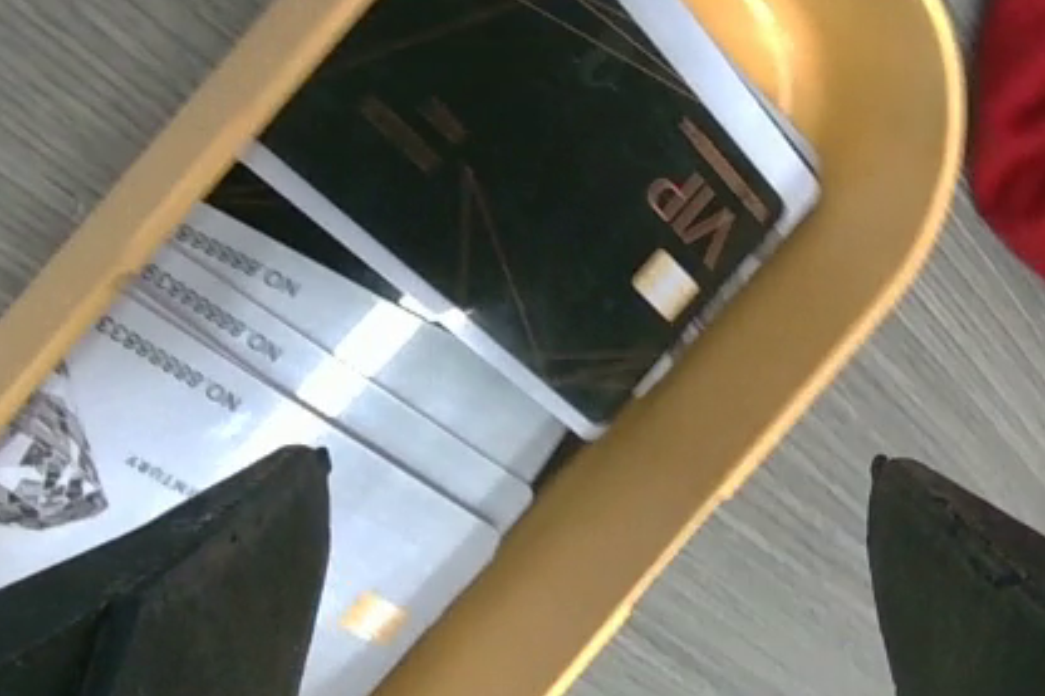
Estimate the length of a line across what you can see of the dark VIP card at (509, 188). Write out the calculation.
Real span ≈ 5.6 cm
Opposite edges: (417, 297), (644, 32)
Span in the image = √((644 - 417)² + (297 - 32)²) = 349 px
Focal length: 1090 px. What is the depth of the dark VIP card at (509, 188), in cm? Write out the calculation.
Distance from the camera = focal length · real span / span in the image = 1090 · 5.6 / 349 = 17.5 cm
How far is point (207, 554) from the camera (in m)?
0.11
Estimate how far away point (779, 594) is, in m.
0.27
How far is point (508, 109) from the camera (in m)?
0.17
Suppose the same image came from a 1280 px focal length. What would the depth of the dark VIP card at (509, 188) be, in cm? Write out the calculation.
Distance from the camera = focal length · real span / span in the image = 1280 · 5.6 / 349 = 20.5 cm
